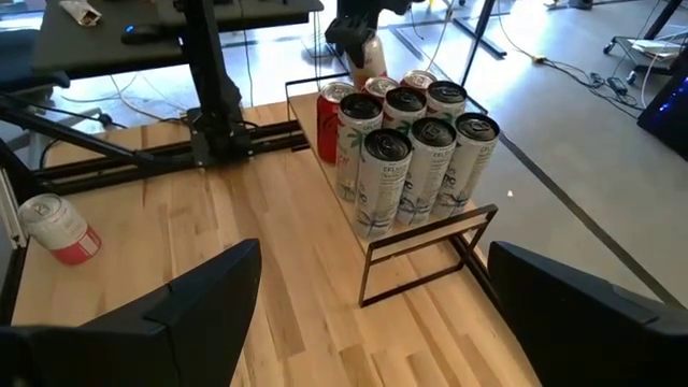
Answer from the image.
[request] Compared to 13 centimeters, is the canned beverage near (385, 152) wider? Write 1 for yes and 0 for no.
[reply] 0
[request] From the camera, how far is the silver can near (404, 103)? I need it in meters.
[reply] 0.451 meters
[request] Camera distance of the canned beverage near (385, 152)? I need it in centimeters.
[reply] 38.5 centimeters
